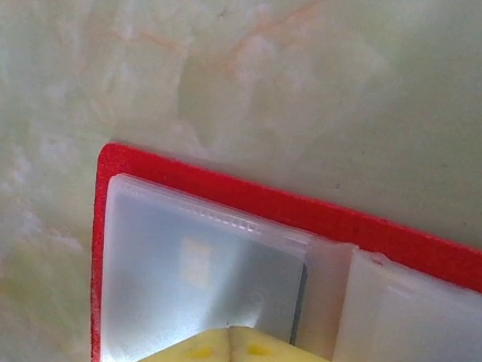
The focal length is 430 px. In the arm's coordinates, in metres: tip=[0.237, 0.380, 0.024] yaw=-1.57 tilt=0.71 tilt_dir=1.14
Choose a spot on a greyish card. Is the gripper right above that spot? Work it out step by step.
Greyish card: pixel (197, 274)
Going straight down, the gripper lands at: (257, 330)
Offset right in the image ≈ -0.012 m
Offset up in the image ≈ 0.013 m
Image right, in the arm's axes = (cos(yaw), sin(yaw)) = (cos(-1.57), sin(-1.57)) = (0.001, -1.000)
Image up, in the arm's axes = (-sin(yaw), cos(yaw)) = (1.000, 0.001)
Move = offset right × image right + offset up × image up = -0.012 × (0.001, -1.000) + 0.013 × (1.000, 0.001) = (0.013, 0.012) m
New position = tip + move = (0.237, 0.380) + (0.013, 0.012) = (0.250, 0.392) m
Distance to move = √(0.013² + 0.012²) = 0.018 m
Lined up (within 0.02 m)? 0.018 < 0.02, so yes
